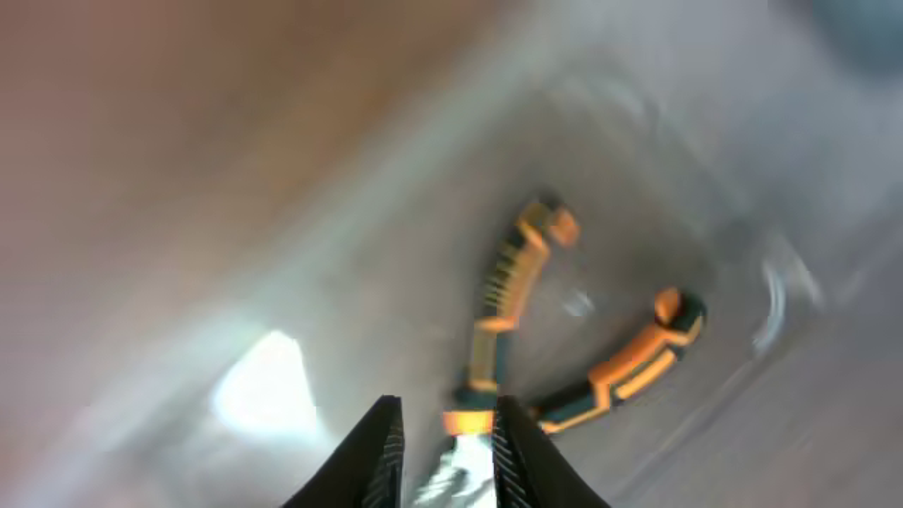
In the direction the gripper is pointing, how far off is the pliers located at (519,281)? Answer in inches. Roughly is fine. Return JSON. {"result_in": 4}
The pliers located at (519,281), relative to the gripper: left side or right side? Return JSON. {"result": "right"}
